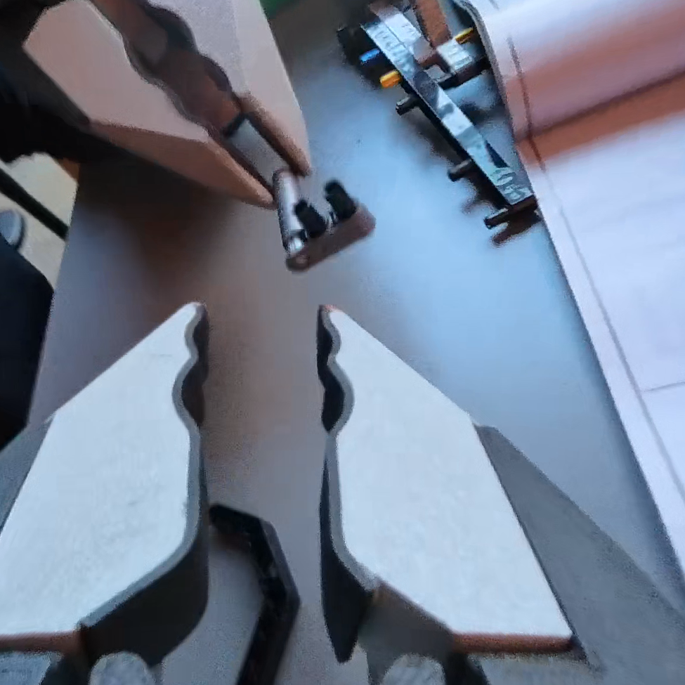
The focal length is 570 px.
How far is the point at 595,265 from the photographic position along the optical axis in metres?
0.18

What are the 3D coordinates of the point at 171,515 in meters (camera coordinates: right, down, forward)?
(-0.024, 0.024, 0.074)

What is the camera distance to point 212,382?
0.723 feet

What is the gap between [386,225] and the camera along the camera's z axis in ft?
0.73

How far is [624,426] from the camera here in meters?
0.16

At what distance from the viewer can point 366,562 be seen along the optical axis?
0.07 m

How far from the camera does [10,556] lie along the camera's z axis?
0.07m

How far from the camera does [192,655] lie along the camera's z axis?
167mm

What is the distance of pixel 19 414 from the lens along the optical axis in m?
0.32

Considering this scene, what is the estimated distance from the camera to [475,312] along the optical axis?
190mm
